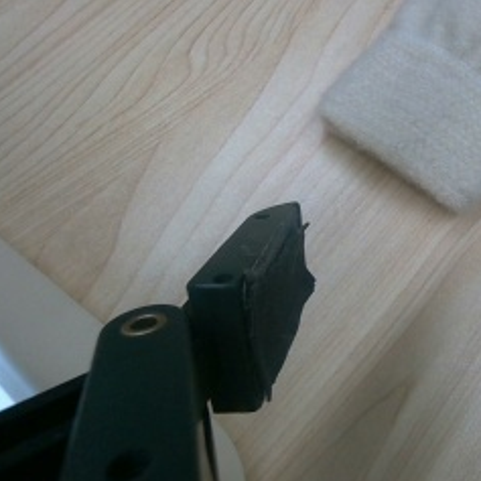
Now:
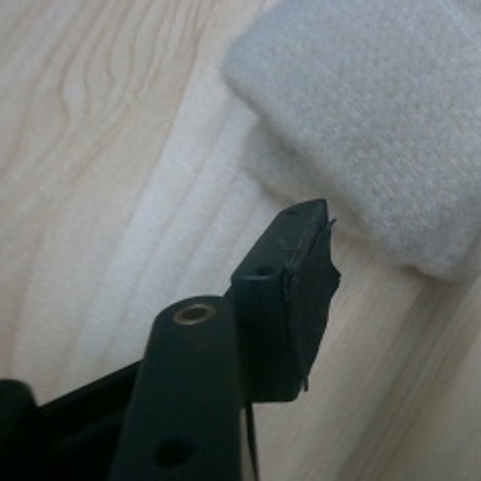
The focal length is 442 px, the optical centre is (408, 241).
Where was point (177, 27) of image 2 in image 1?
[278, 24]
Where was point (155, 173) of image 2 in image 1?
[247, 116]
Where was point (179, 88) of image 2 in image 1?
[274, 63]
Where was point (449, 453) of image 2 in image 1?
[443, 344]
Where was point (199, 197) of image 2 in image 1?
[278, 137]
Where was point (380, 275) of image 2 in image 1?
[405, 208]
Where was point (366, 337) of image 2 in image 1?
[389, 250]
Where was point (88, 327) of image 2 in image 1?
[180, 214]
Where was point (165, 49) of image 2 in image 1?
[267, 37]
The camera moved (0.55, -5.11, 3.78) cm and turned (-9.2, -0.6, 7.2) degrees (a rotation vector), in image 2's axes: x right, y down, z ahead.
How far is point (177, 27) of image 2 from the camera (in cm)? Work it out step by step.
Match in image 1: (278, 24)
Lens distortion: small
Corrected for the turn = (278, 24) rotated by (9.2, 0.6, -7.2) degrees = (237, -51)
Parallax in y = -51 - 27 = -78 px
Pixels from centre = -51 - 241 = -292 px
Depth = (focal length · move down - pixels from centre · move ahead) / parallax = (442 · (-5.11) - (-292) · 3.78) / (-78) = (-2258.62 - (-1103.76)) / (-78) = -1154.86 / (-78) = 14.8 cm
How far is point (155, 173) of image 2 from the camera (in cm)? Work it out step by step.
Match in image 1: (247, 116)
Lens distortion: small
Corrected for the turn = (247, 116) rotated by (9.2, 0.6, -7.2) degrees = (223, 59)
Parallax in y = 59 - 173 = -114 px
Pixels from centre = 59 - 241 = -182 px
Depth = (focal length · move down - pixels from centre · move ahead) / parallax = (442 · (-5.11) - (-182) · 3.78) / (-114) = (-2258.62 - (-687.96)) / (-114) = -1570.66 / (-114) = 13.8 cm
